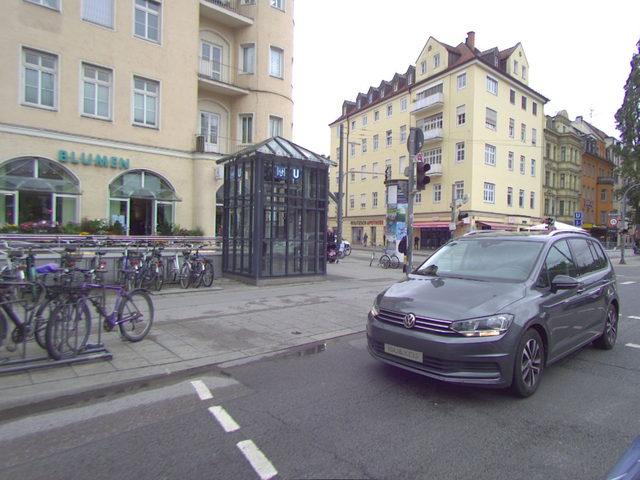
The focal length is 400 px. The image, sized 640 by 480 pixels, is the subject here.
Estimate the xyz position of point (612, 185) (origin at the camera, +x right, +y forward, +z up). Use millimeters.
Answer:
(44946, 59114, 8020)

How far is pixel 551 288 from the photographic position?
410cm

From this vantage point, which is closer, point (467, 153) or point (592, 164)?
point (467, 153)

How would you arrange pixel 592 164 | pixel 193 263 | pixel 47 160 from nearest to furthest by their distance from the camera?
pixel 193 263, pixel 47 160, pixel 592 164

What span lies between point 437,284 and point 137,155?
17658 millimetres

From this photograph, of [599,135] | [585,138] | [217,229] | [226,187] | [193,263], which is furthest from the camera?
[599,135]

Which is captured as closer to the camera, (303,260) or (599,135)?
(303,260)

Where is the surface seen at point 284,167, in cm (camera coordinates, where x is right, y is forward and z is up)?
(-99, 1114, 194)

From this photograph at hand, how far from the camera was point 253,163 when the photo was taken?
35.4 ft

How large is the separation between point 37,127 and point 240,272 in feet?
37.3

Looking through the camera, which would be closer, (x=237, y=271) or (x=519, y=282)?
(x=519, y=282)

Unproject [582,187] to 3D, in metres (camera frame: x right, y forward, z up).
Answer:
(37.02, 54.55, 7.20)

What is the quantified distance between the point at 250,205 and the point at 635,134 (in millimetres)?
58299

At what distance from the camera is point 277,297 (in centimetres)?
900

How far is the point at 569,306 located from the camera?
34.8ft

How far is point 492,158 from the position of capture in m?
38.9

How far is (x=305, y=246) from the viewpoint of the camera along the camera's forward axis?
38.8 feet

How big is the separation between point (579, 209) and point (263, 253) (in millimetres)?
53736

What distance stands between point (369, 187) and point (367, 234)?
7.02 metres

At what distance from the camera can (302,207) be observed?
11.6 m

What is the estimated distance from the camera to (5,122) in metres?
15.6

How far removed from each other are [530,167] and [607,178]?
2531cm

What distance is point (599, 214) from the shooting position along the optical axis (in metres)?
59.4
